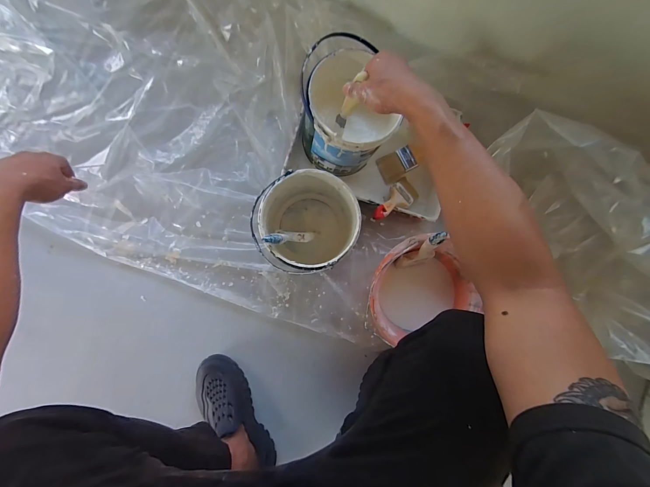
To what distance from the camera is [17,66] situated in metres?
0.65

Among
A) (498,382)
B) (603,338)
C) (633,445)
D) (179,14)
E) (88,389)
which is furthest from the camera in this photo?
(179,14)

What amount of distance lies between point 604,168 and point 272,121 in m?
0.70

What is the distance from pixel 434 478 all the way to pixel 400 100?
43.6cm

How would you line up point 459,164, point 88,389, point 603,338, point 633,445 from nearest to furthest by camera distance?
point 633,445 < point 459,164 < point 603,338 < point 88,389

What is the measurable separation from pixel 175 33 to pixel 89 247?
0.57 metres

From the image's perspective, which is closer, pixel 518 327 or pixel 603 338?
pixel 518 327

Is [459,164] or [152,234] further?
[152,234]

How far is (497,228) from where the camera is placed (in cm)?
26.3

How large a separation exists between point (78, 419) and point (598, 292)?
0.91 m

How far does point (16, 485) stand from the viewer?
212 millimetres

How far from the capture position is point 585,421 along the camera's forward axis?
18.8 cm

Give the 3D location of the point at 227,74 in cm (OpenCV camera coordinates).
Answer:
(-23.9, -41.2, 66.9)

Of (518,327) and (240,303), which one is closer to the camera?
(518,327)

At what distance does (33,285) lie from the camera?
62.0 centimetres

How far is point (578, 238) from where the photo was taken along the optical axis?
61.3 cm

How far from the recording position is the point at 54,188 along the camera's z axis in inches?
15.41

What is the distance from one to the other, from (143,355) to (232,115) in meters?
0.63

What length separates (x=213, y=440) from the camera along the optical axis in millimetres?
466

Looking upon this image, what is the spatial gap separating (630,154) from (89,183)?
1.12 meters

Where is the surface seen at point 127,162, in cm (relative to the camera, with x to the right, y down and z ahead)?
(-47.4, -19.4, 65.7)

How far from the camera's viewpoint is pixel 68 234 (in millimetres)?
623

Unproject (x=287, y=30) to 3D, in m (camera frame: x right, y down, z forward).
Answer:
(-0.096, -0.537, 0.692)
